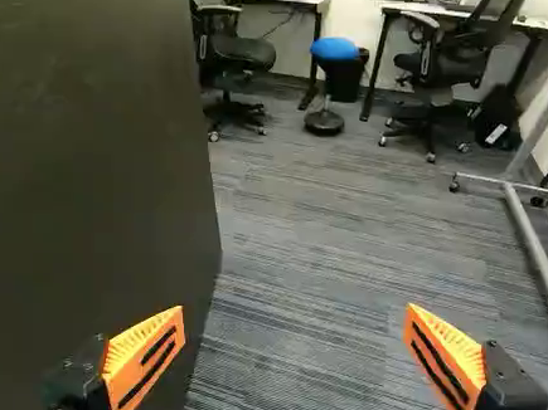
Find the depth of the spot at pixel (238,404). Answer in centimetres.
Looking through the camera, the spot at pixel (238,404) is about 89.1 cm away.

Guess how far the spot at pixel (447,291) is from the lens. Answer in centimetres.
Seen from the camera, the spot at pixel (447,291) lies at a depth of 124.9 cm.

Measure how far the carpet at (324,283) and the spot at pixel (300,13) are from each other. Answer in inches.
The carpet at (324,283) and the spot at pixel (300,13) are 102.9 in apart.

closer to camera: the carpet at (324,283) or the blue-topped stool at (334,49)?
In the depth comparison of the carpet at (324,283) and the blue-topped stool at (334,49), the closer one is the carpet.

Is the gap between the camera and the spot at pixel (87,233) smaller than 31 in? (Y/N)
Y

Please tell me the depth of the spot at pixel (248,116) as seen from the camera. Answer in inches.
The distance between the lens and the spot at pixel (248,116) is 102.5 in.

